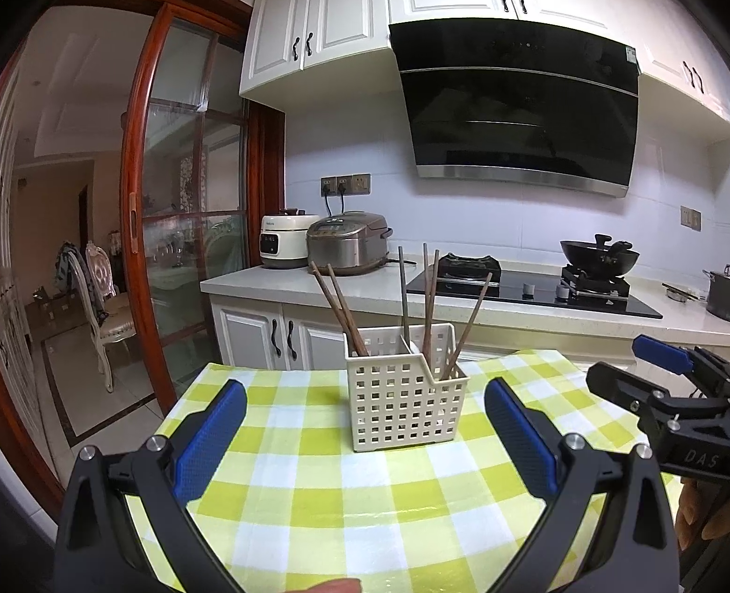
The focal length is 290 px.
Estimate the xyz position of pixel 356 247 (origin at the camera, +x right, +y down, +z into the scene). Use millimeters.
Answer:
(-29, -164, 966)

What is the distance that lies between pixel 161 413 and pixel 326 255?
1453mm

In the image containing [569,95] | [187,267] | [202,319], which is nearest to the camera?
[569,95]

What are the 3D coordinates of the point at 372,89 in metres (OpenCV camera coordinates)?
(0.032, -0.938, 1.063)

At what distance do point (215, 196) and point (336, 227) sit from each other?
69.4 cm

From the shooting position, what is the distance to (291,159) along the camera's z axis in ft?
4.48

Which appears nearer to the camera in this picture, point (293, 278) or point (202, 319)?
point (293, 278)

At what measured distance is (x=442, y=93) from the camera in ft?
2.61

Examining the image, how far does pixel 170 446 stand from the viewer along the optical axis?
66mm

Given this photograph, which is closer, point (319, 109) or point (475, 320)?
point (475, 320)

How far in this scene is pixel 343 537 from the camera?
212 mm

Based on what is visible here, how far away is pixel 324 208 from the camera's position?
136.4cm

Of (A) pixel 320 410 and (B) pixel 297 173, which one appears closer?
(A) pixel 320 410

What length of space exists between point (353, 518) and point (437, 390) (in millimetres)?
177

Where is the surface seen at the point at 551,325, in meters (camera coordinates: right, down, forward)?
(0.424, 0.063, 0.558)

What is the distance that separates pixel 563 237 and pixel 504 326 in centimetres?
69.8

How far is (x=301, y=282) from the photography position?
915 millimetres

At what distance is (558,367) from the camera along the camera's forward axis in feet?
1.67

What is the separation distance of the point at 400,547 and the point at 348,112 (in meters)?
1.50

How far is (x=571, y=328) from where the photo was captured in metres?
0.54

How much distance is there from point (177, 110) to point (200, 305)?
89.7 cm

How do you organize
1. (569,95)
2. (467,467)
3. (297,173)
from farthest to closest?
(297,173)
(569,95)
(467,467)

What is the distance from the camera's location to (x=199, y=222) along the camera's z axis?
43.74 inches
